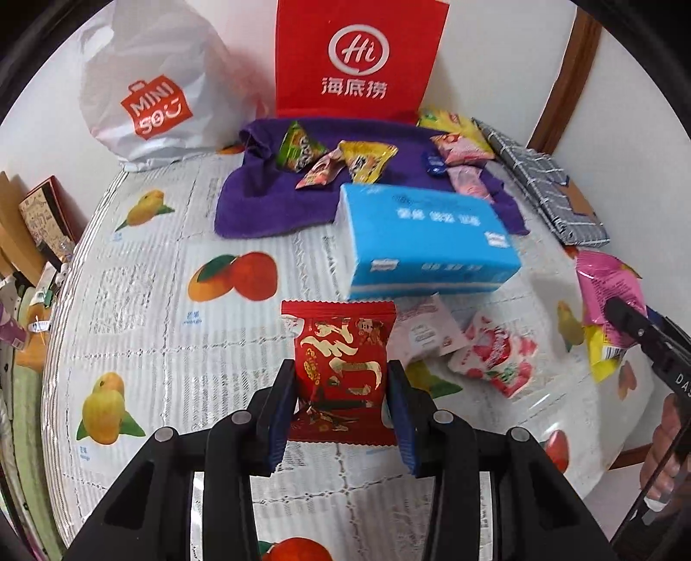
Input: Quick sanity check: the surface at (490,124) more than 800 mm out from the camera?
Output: no
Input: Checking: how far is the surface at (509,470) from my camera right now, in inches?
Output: That's 2.0 in.
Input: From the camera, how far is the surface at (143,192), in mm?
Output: Close to 266 mm.
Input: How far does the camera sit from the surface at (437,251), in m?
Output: Approximately 0.182 m.
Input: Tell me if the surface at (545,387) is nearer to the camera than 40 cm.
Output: yes
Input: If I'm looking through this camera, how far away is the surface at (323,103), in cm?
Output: Close to 31.5 cm.
